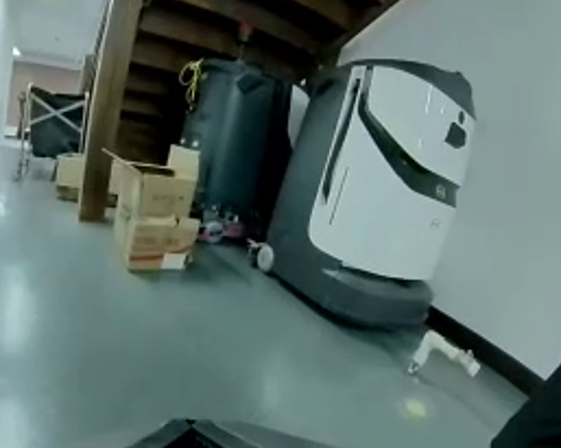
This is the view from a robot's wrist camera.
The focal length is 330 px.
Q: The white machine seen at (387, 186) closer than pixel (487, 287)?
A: Yep
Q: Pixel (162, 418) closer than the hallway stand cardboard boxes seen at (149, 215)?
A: Yep
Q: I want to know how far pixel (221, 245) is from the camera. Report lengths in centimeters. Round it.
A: 193 cm.
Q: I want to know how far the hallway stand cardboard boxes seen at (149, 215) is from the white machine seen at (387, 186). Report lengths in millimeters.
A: It's about 950 mm.
